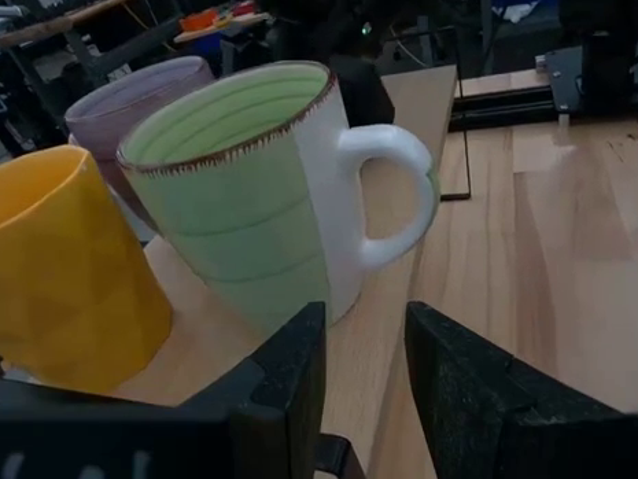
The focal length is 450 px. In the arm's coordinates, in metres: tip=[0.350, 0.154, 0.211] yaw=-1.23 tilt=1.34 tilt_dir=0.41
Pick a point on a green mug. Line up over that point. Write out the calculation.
Green mug: pixel (242, 159)
Spot straight below the gripper: below the image
Offset right in the image: about -0.029 m
Offset up in the image: about 0.049 m
Image right, in the arm's axes = (cos(yaw), sin(yaw)) = (cos(-1.23), sin(-1.23)) = (0.334, -0.942)
Image up, in the arm's axes = (-sin(yaw), cos(yaw)) = (0.942, 0.334)
Move = offset right * image right + offset up * image up = -0.029 * (0.334, -0.942) + 0.049 * (0.942, 0.334) = (0.036, 0.044) m
Target = tip + move = (0.350, 0.154) + (0.036, 0.044) = (0.386, 0.198) m
Length of the move = sqrt(0.036^2 + 0.044^2) = 0.057 m
Lined up before moving (within 0.02 m)? 0.057 >= 0.02, so no
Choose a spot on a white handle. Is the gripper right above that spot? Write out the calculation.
White handle: pixel (382, 140)
Spot straight below the gripper: below the image
Offset right in the image: about 0.013 m
Offset up in the image: about 0.071 m
Image right, in the arm's axes = (cos(yaw), sin(yaw)) = (cos(-1.23), sin(-1.23)) = (0.334, -0.942)
Image up, in the arm's axes = (-sin(yaw), cos(yaw)) = (0.942, 0.334)
Move = offset right * image right + offset up * image up = 0.013 * (0.334, -0.942) + 0.071 * (0.942, 0.334) = (0.071, 0.011) m
Target = tip + move = (0.350, 0.154) + (0.071, 0.011) = (0.421, 0.165) m
Length of the move = sqrt(0.071^2 + 0.011^2) = 0.072 m
Lined up (within 0.02 m)? 0.072 >= 0.02, so no
